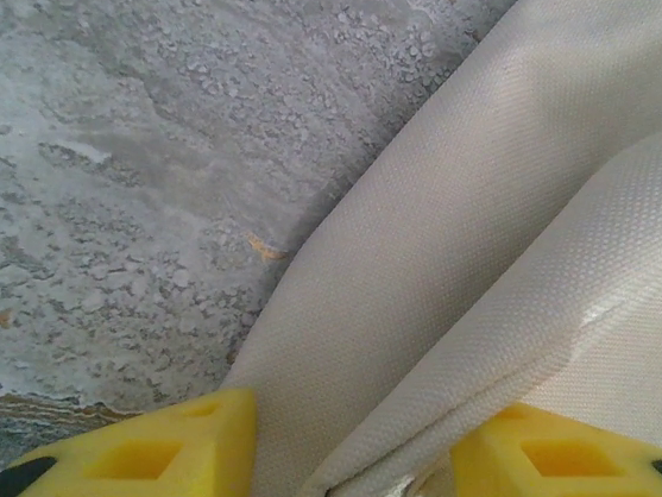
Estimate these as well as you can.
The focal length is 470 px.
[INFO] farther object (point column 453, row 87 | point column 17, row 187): Point column 453, row 87
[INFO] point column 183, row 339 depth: 4 inches
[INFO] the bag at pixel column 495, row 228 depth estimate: 4 inches
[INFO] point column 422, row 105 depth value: 4 inches
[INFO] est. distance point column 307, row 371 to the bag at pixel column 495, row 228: 2 inches
